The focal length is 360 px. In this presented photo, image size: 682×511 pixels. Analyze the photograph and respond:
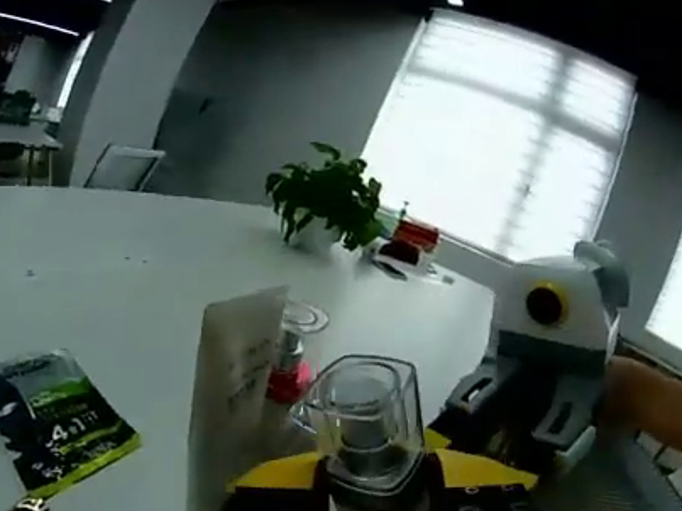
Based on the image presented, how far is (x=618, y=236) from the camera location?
190.0 cm

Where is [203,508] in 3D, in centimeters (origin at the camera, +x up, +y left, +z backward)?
(-13.7, 8.2, -15.2)

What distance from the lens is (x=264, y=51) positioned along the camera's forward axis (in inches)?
114.06

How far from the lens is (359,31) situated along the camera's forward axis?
2.60 metres

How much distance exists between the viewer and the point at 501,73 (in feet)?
7.40

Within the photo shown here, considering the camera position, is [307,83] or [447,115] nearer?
[447,115]

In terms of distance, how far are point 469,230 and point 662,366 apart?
179.1 centimetres

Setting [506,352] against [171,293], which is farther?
[171,293]

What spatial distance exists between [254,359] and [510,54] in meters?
2.93

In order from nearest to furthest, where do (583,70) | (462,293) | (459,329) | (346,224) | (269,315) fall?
(269,315) → (459,329) → (346,224) → (462,293) → (583,70)

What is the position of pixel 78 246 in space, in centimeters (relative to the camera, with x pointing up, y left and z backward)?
(3.0, 48.4, -52.8)

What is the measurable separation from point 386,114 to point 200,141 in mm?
1755

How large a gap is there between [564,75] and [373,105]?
1512 millimetres

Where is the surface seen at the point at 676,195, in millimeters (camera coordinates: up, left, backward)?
(520, -2368, -1694)

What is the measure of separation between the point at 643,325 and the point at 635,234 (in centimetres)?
65.6

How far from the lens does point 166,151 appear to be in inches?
128.23

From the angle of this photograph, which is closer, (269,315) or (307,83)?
(269,315)

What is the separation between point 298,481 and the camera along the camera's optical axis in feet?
0.28

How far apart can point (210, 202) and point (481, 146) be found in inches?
74.31

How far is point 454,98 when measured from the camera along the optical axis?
239.9 cm

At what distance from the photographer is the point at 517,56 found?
2201 millimetres

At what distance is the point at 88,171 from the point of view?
2.22 m

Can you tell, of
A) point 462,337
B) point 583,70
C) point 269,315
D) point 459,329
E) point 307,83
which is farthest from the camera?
point 307,83
